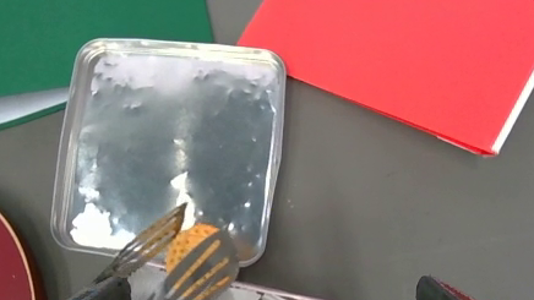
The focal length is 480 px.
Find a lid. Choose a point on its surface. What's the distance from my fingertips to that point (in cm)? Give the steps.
Where the fingertips would meet: at (272, 287), depth ≈ 14.9 cm
Lid: at (174, 123), depth ≈ 40.8 cm
Forward = object depth − fingertip depth = 40.8 − 14.9 = 25.9 cm
Right of the fingertips ≈ -9.0 cm
Down from the fingertips ≈ -10.4 cm
Total distance = √(forward² + right² + down²) = √(25.9² + (-9.0)² + (-10.4)²) = 29.3 cm
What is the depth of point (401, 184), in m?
0.378
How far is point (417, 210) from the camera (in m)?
0.372
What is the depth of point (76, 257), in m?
0.427
